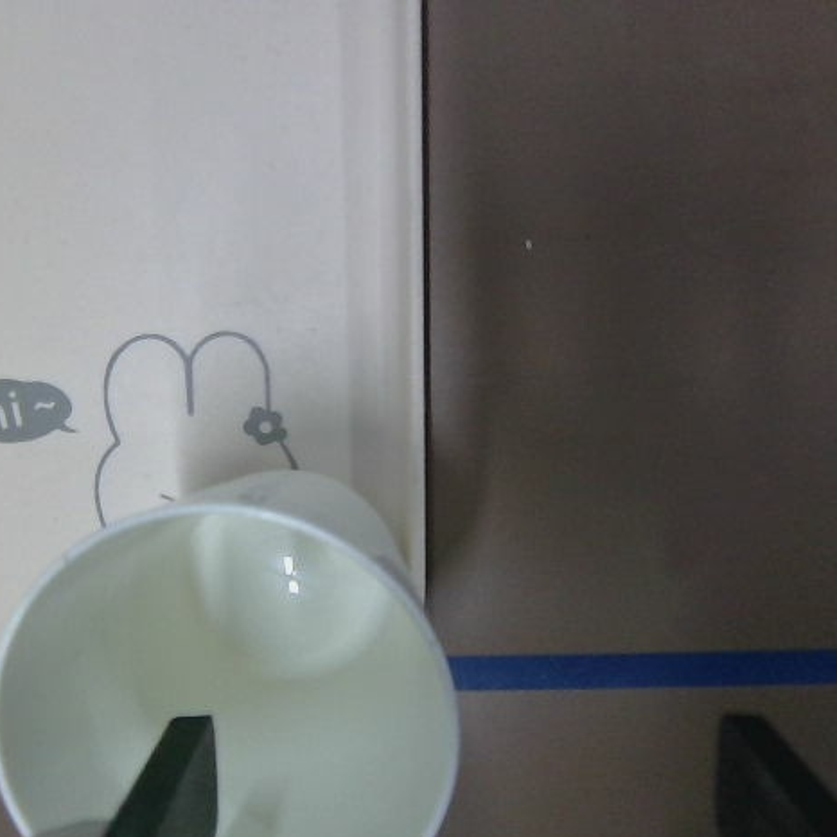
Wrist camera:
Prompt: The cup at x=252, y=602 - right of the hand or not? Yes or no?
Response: No

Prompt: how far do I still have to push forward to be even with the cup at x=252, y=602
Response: Approx. 60 millimetres

